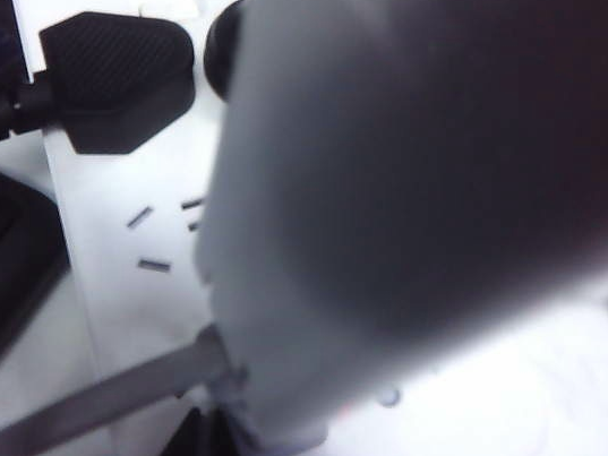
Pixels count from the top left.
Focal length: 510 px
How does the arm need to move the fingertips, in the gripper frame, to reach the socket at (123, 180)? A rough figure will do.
26 mm left, 22 mm up and 55 mm forward in the hand's frame.
